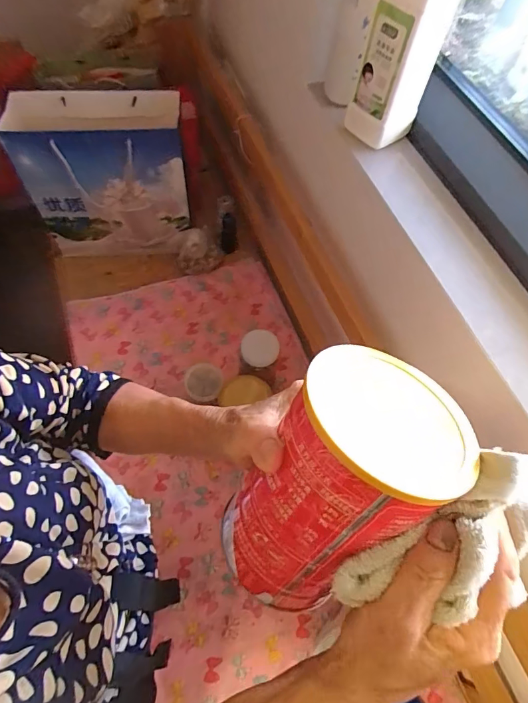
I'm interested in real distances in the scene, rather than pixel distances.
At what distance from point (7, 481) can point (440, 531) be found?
0.865 feet

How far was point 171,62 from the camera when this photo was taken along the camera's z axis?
101.1 centimetres

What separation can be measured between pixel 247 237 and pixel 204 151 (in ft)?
1.184

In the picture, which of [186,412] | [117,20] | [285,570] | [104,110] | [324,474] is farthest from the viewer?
[117,20]

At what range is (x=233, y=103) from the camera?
1.041 metres

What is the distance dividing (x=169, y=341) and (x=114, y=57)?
28.29 inches

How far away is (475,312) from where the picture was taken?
0.476 metres

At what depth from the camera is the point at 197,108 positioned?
42.91 inches

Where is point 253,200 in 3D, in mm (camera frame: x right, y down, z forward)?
(-27, -366, 987)

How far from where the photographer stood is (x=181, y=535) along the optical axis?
0.746 meters

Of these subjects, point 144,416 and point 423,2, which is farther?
point 423,2

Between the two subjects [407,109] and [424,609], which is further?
[407,109]

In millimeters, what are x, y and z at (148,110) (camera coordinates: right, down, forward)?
(-242, -504, 849)

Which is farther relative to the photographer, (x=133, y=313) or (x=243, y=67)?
(x=243, y=67)

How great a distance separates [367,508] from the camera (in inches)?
7.80

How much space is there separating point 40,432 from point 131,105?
0.768 meters

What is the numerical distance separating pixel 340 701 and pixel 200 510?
22.71 inches

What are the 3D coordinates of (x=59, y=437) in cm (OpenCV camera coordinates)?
(-18.8, 7.9, 37.3)

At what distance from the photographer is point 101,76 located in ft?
3.246

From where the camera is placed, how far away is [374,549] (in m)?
0.219

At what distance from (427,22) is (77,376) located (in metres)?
0.555

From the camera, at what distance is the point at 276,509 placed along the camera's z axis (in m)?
0.236

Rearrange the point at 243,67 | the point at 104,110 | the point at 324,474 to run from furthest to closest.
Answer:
the point at 243,67, the point at 104,110, the point at 324,474
